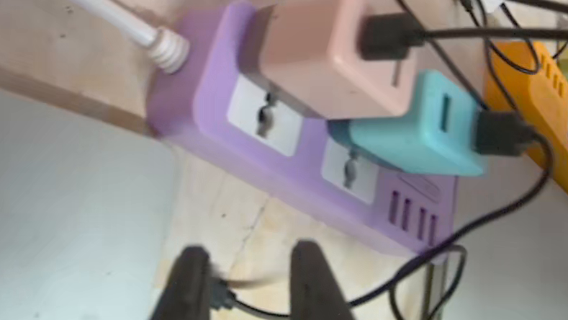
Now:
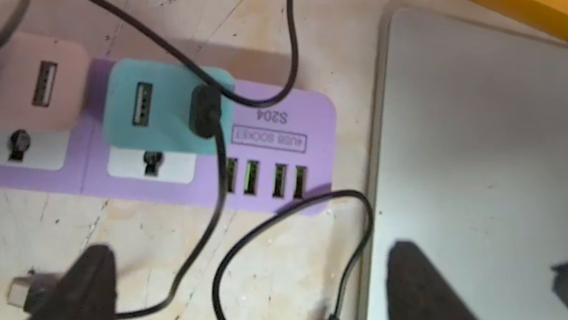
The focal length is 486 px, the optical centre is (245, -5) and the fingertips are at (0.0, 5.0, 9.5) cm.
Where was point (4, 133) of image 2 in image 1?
[259, 104]
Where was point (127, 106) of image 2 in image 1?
[435, 109]
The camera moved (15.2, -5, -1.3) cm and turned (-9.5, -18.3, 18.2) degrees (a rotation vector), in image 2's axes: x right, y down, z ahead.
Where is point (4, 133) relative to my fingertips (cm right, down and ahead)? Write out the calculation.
Same point in image 1: (259, 104)
Lens distortion: small
With the camera's turn undone = (259, 104) rotated by (9.5, 18.3, -18.2) degrees = (440, -9)
Parallax in x = 440 - 4 = 436 px
Pixels from centre = 440 - 245 = 195 px
Depth = (focal length × move right - pixels from centre × move ahead) / parallax = (486 × 15.2 - 195 × (-1.3)) / 436 = (7387.2 - (-253.5)) / 436 = 7640.7 / 436 = 17.5 cm
Right of the camera ≈ -8.7 cm
Down from the camera ≈ 4.7 cm
From the fingertips = (right, down, depth) - fingertips = (-8.7, 4.7, 17.5) - (0.0, 5.0, 9.5) = (-8.7, -0.3, 8.0) cm
Between the fingers? no
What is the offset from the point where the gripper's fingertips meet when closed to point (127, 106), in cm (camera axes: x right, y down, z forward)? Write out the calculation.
Same point in image 1: (435, 109)
Lens distortion: small
With the camera's turn undone = (435, 109) rotated by (9.5, 18.3, -18.2) degrees = (660, -63)
Parallax in x = 660 - 127 = 533 px
Pixels from centre = 660 - 245 = 415 px
Depth = (focal length × move right - pixels from centre × move ahead) / parallax = (486 × 15.2 - 415 × (-1.3)) / 533 = (7387.2 - (-539.5)) / 533 = 7926.7 / 533 = 14.9 cm
Right of the camera ≈ -3.6 cm
Down from the camera ≈ 3.2 cm
From the fingertips = (right, down, depth) - fingertips = (-3.6, 3.2, 14.9) - (0.0, 5.0, 9.5) = (-3.6, -1.8, 5.4) cm
Between the fingers? no
